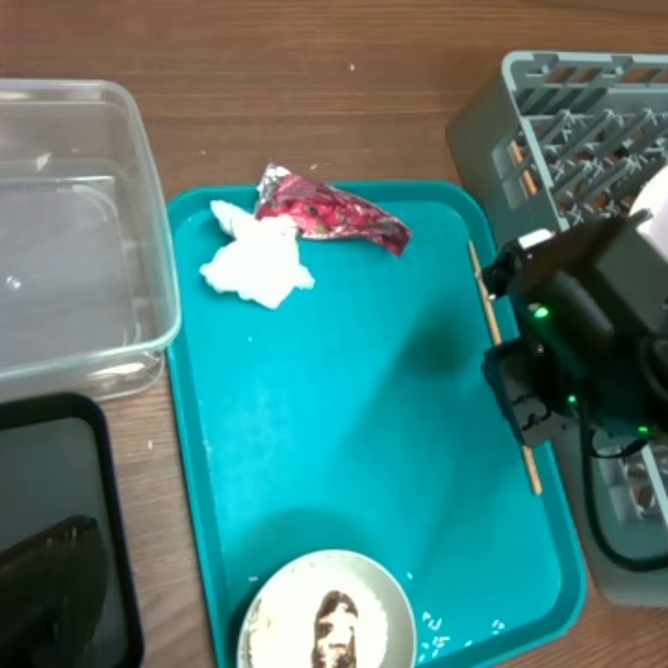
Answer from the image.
How far is the white tissue seen at (256, 269) from where the fingertips are?
Options: 0.235 meters | 1.151 meters | 0.399 meters | 0.678 meters
Answer:
0.399 meters
